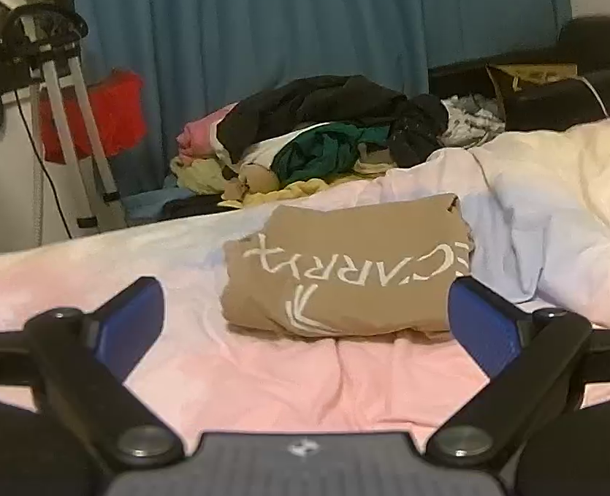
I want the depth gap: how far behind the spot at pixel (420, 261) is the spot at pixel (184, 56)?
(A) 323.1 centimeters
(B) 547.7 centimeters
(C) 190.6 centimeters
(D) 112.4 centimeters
D
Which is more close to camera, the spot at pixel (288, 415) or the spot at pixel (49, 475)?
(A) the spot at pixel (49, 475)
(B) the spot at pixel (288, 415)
A
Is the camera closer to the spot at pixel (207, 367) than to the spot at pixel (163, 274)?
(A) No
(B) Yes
B
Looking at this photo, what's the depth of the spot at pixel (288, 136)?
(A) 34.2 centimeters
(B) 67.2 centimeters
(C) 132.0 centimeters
C
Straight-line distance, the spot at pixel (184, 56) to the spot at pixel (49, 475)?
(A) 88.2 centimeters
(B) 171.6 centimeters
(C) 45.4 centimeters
B
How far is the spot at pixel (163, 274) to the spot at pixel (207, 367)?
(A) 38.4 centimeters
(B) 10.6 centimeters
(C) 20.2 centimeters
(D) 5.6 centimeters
C
